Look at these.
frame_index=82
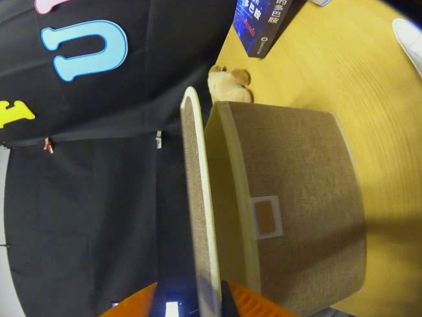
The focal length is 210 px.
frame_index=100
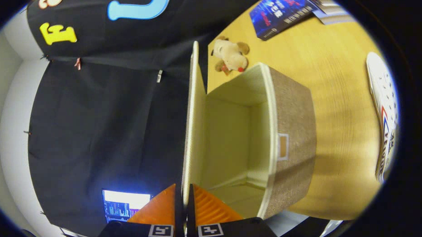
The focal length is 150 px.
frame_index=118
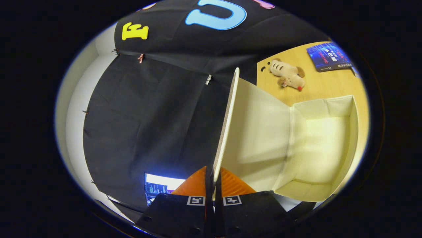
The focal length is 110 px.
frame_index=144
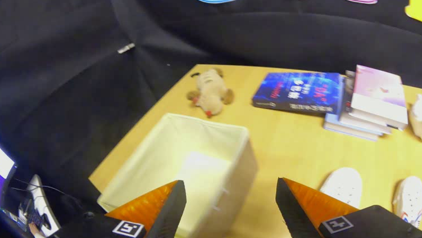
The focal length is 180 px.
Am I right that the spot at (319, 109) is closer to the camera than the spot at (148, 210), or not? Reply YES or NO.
NO
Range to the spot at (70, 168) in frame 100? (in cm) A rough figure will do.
68 cm
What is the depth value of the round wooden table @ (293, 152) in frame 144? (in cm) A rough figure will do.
42 cm
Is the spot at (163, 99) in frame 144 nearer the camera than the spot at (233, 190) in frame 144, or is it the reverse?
the spot at (233, 190) in frame 144
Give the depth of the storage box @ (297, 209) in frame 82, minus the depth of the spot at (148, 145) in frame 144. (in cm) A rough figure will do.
-19 cm
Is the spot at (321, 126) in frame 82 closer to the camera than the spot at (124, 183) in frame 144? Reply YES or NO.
YES
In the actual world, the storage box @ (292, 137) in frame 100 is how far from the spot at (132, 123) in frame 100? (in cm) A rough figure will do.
103 cm
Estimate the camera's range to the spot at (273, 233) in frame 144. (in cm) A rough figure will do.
28 cm
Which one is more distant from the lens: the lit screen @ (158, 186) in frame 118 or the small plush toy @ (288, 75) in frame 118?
the lit screen
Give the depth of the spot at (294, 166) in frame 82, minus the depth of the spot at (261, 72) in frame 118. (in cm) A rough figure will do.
-42 cm
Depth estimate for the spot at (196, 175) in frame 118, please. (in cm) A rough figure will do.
11 cm
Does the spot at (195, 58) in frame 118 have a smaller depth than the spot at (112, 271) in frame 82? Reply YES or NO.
YES
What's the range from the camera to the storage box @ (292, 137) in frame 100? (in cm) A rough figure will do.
20 cm
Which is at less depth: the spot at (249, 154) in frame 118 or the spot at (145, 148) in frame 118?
the spot at (249, 154) in frame 118
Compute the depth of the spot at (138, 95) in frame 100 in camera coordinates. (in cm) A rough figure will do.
101 cm
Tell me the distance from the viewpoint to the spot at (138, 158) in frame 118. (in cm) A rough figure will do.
72 cm
